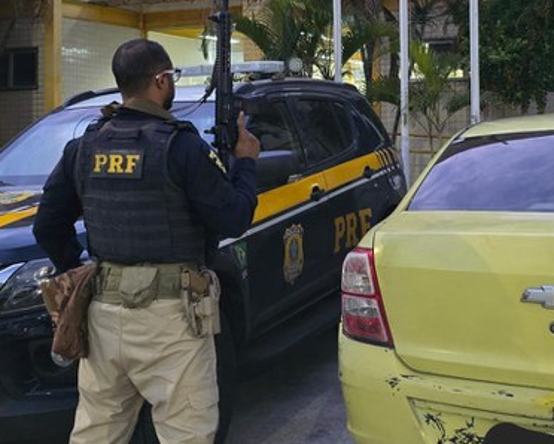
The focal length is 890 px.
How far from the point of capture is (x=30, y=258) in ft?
11.4

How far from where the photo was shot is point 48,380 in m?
3.44

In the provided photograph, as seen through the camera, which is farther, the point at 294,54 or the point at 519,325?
the point at 294,54

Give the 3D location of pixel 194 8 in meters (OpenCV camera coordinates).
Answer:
(-1.44, -3.73, 15.32)

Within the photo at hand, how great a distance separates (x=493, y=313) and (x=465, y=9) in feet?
28.8

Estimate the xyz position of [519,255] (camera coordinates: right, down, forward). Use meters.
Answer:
(0.76, 0.10, 2.78)

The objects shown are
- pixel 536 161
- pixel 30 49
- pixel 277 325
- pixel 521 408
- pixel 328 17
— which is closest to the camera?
pixel 521 408

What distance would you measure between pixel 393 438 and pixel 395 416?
0.25 ft

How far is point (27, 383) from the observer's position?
3.42m

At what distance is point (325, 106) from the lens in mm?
5618

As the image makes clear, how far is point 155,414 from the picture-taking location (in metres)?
2.85

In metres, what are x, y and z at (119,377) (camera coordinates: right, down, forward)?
(-0.50, 0.49, 2.87)

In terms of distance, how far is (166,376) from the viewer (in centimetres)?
280

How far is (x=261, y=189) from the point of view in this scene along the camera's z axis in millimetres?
4315

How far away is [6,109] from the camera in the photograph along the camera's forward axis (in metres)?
15.2

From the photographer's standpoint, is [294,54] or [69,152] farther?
[294,54]

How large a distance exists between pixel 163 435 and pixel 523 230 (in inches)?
52.1

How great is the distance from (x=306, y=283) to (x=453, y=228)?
1929 millimetres

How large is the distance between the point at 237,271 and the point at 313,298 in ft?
3.48

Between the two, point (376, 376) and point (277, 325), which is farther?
point (277, 325)

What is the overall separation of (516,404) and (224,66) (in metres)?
1.50

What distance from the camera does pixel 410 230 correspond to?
10.3 ft

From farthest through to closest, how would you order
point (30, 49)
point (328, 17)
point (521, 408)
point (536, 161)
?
point (30, 49) → point (328, 17) → point (536, 161) → point (521, 408)
